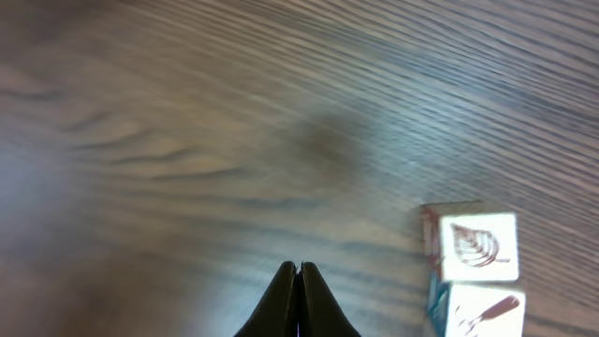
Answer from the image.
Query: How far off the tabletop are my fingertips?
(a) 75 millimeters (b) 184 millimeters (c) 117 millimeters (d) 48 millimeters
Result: (a) 75 millimeters
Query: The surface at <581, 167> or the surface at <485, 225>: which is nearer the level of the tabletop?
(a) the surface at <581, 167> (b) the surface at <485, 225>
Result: (a) the surface at <581, 167>
